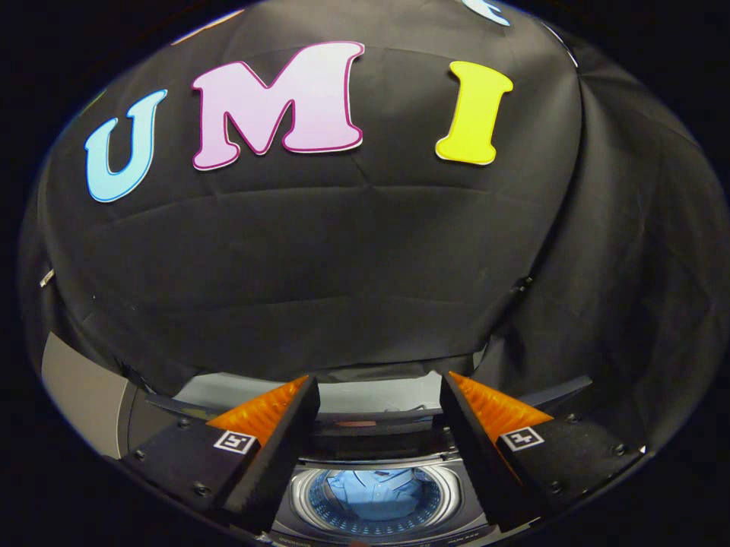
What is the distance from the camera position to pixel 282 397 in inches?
4.59

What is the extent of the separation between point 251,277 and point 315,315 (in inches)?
8.67

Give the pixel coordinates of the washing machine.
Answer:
(376, 525)

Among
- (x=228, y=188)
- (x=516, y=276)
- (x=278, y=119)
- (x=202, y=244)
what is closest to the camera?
(x=278, y=119)

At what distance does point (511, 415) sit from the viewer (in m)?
0.08

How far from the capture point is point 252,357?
785 millimetres

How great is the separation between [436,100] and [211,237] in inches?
22.76

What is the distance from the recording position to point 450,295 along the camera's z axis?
69.4 centimetres

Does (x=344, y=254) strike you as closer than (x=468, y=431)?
No

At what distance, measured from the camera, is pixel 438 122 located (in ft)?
1.27

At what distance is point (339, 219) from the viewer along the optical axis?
1.679 feet

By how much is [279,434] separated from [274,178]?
1.572 feet

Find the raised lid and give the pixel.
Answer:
(376, 426)

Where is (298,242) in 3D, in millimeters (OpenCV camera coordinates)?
(-147, -79, 535)

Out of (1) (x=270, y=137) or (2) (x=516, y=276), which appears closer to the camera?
(1) (x=270, y=137)

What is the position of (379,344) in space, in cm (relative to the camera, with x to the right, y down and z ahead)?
(4.8, 27.5, 81.1)

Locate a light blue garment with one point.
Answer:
[376,494]

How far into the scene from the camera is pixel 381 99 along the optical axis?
1.155ft

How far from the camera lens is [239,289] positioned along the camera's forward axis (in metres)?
0.59

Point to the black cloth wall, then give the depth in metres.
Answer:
[346,251], 0.564 metres

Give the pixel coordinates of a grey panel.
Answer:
(84,395)

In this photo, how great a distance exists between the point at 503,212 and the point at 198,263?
767mm
